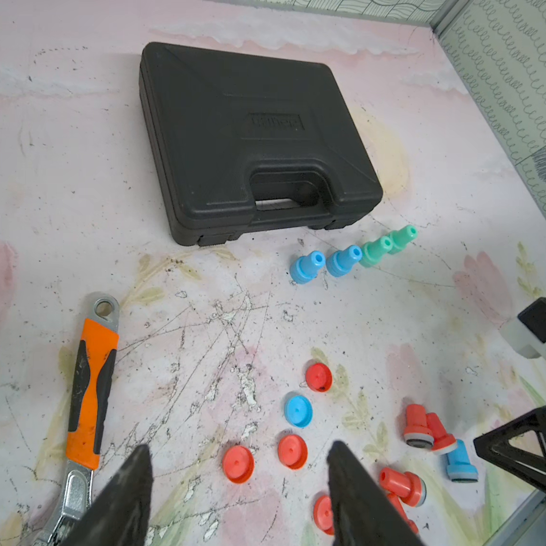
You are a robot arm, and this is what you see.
In this photo, which way should my eyes move to go from the orange-handled wrench at <90, 393> to the blue cap at <299, 410>, left or right?
Right
If the orange-handled wrench at <90, 393> stays put and the blue cap at <299, 410> is nudged so they separate, which way is the blue cap at <299, 410> nudged, left or right, as the camera sees it?
Right
